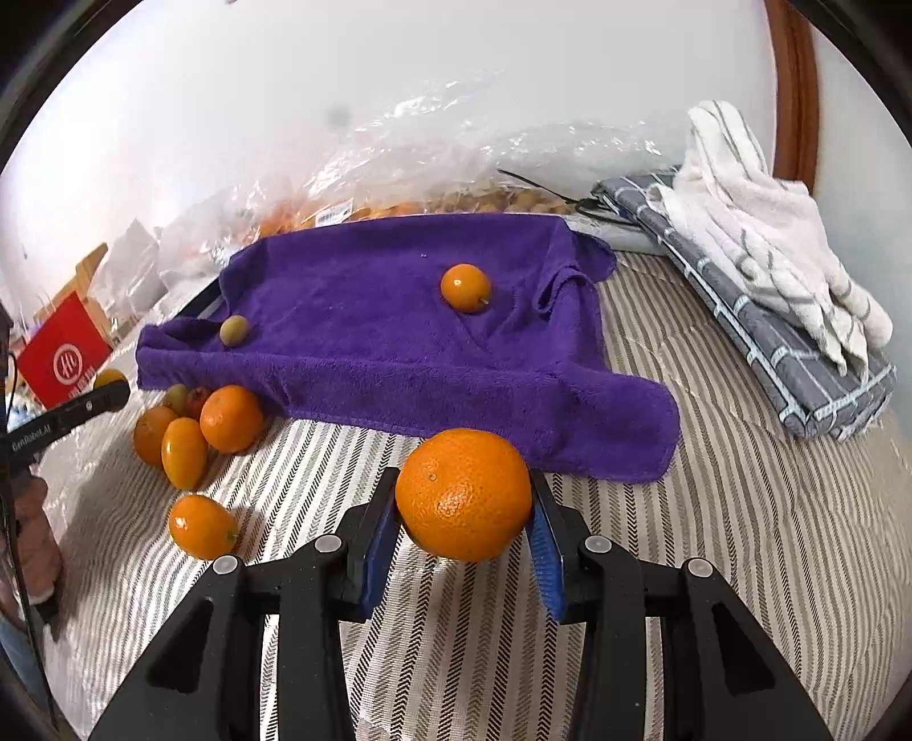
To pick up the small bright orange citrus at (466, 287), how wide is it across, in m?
My estimate is 0.034 m.

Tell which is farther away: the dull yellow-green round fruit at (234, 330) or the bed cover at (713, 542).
The dull yellow-green round fruit, by depth.

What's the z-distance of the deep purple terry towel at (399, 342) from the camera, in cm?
That's 21.2 cm.

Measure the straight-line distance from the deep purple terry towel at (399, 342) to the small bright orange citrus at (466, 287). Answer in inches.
Best guess: 2.1 in.

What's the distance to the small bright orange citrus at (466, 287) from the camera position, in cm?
Around 21.2 cm.

